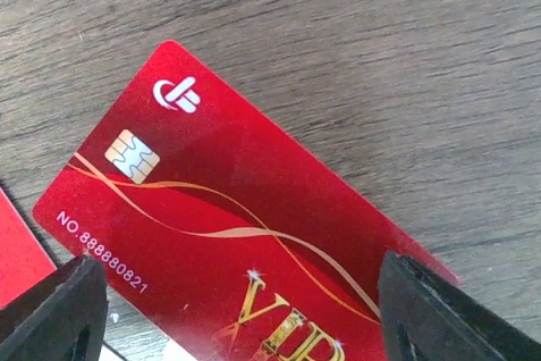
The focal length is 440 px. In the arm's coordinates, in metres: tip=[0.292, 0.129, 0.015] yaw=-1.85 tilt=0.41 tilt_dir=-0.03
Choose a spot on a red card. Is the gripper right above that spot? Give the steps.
Red card: at (220, 227)
Where the gripper would land: (244, 274)
Error right in the image ~ -0.005 m
Error up in the image ~ 0.011 m
Image right, in the arm's axes = (cos(yaw), sin(yaw)) = (cos(-1.85), sin(-1.85)) = (-0.276, -0.961)
Image up, in the arm's axes = (-sin(yaw), cos(yaw)) = (0.961, -0.276)
Move = error right * image right + error up * image up = -0.005 * (-0.276, -0.961) + 0.011 * (0.961, -0.276) = (0.012, 0.002) m
Goal = tip + move = (0.292, 0.129) + (0.012, 0.002) = (0.304, 0.131) m
Distance to move = sqrt(0.012**2 + 0.002**2) = 0.012 m
Lined up (within 0.02 m)? 0.012 < 0.02, so yes
